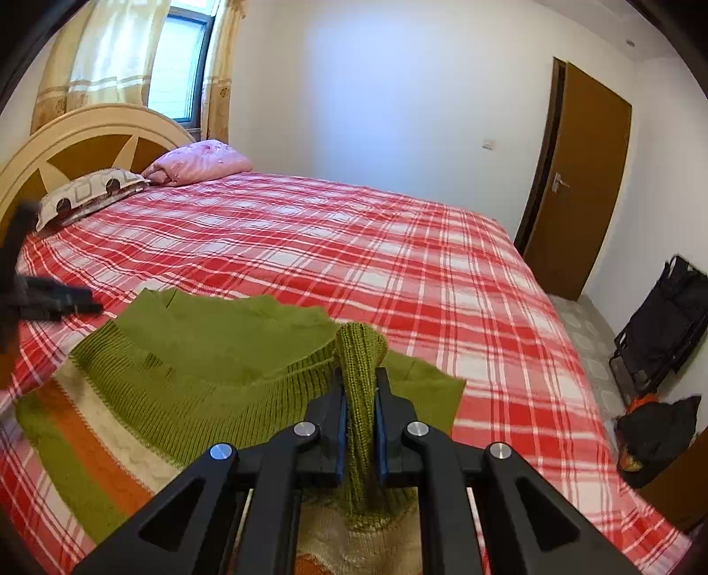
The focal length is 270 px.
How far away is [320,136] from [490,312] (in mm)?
1948

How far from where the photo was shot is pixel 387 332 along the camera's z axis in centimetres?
32.7

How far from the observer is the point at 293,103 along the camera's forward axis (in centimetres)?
164.6

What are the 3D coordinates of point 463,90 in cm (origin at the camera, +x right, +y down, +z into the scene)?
(76.5, -151.5, 137.9)

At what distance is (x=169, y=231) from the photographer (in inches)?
20.14

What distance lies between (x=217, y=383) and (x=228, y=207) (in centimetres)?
63.4

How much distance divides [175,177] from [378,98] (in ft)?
4.844

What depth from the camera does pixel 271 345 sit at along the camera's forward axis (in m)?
0.264

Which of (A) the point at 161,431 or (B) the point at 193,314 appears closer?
(A) the point at 161,431

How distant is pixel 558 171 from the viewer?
137.2cm

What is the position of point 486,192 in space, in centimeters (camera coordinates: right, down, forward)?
(97.6, -82.8, 173.3)

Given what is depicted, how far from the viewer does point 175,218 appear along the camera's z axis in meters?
0.585

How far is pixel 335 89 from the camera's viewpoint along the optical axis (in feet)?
5.102

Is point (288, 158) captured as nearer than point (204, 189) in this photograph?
No

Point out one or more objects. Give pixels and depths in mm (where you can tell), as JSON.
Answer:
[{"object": "bed", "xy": [354, 248], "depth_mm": 529}, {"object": "round headboard", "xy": [80, 137]}, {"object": "curtained window", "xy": [177, 67]}, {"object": "pink folded blanket", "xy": [204, 162], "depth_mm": 1049}, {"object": "sweater", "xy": [213, 350], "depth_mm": 242}, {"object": "brown door", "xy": [580, 177]}]

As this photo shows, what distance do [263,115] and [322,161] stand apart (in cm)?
67.5

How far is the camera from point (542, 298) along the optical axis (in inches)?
18.87

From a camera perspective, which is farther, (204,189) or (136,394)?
(204,189)
